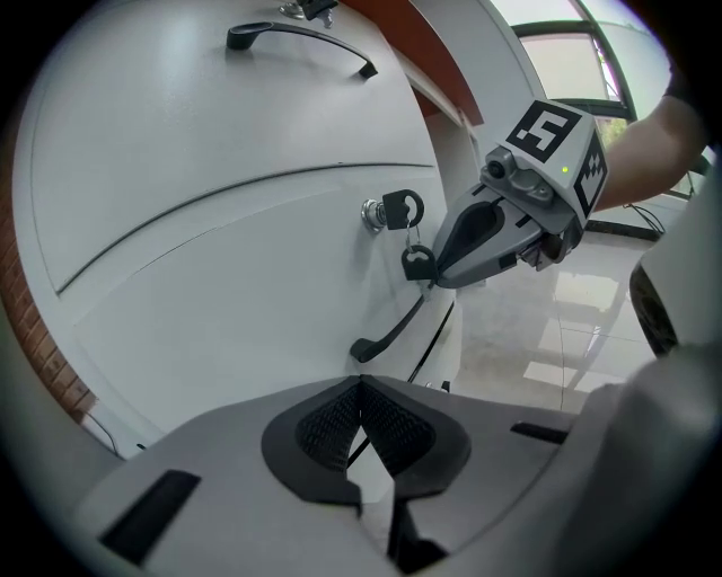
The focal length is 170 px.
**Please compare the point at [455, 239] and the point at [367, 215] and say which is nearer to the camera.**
In the depth comparison of the point at [455, 239] and the point at [367, 215], the closer one is the point at [367, 215].

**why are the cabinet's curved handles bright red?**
They aren't red, the curved handles on the cabinet are black.

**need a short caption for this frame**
A gripper with a black-and-white marker block reaches for keys hanging from a lock on a white cabinet.

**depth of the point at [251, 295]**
Looking through the camera, the point at [251, 295] is about 65 millimeters away.

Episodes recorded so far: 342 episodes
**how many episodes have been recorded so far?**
342 episodes have been recorded so far.

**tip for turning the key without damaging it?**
Grip the head squarely, twist gently.

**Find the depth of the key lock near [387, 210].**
The camera sees the key lock near [387, 210] at a depth of 111 millimeters.

